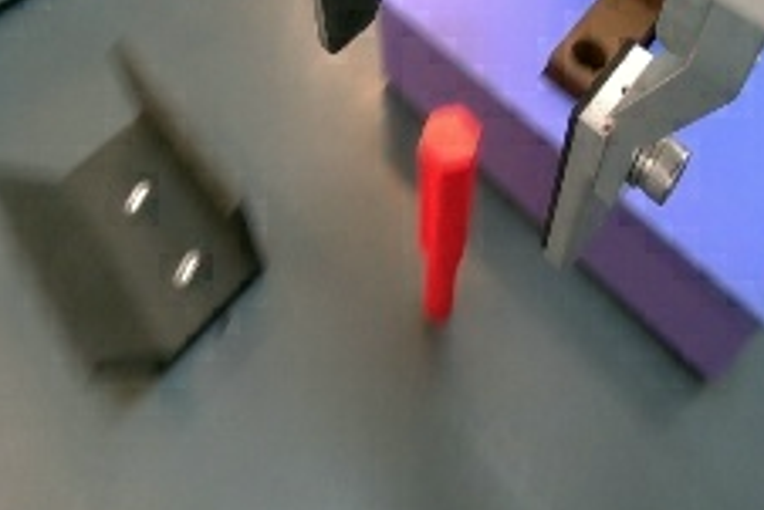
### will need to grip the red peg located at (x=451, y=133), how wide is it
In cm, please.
1.9 cm

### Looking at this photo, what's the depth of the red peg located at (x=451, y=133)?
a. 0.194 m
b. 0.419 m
a. 0.194 m

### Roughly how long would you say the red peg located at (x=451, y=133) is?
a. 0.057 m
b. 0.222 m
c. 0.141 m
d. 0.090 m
d. 0.090 m

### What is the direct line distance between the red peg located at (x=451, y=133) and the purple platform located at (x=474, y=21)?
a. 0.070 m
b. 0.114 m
b. 0.114 m

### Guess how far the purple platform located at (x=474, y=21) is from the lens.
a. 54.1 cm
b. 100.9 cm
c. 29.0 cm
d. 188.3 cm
c. 29.0 cm

